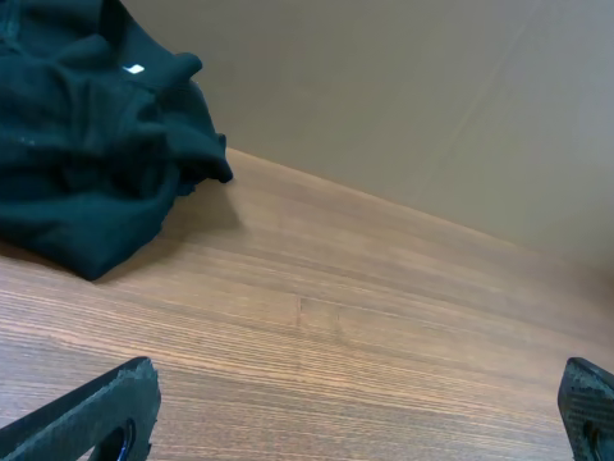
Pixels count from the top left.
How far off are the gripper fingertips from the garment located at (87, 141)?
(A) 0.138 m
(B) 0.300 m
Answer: (B)
